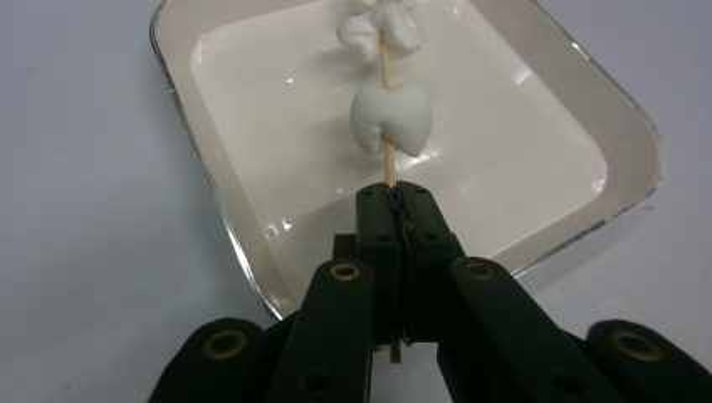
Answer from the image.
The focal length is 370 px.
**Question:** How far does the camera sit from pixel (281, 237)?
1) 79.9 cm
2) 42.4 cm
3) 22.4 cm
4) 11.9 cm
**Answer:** 4)

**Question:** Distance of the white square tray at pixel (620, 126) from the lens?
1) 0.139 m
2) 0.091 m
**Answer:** 1)

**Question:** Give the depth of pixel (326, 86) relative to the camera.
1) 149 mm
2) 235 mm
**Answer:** 1)

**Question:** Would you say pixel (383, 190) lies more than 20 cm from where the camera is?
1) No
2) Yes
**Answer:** 1)

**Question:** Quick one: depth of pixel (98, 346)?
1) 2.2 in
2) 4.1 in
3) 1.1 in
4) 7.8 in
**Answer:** 2)

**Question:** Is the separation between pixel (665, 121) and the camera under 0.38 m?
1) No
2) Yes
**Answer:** 2)

